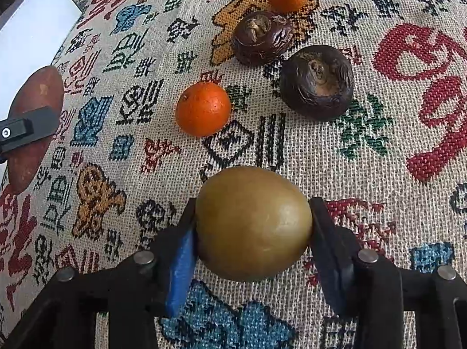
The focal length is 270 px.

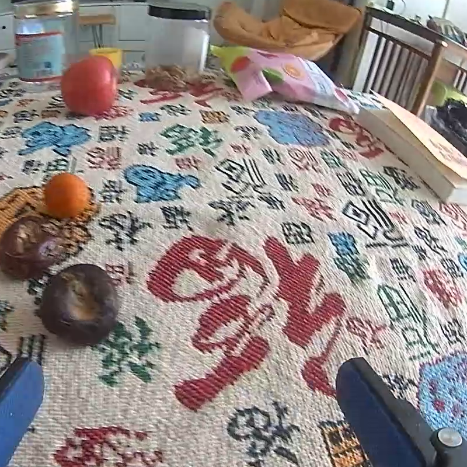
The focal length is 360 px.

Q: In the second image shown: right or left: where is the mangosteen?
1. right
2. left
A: 2. left
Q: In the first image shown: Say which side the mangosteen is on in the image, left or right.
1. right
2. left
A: 1. right
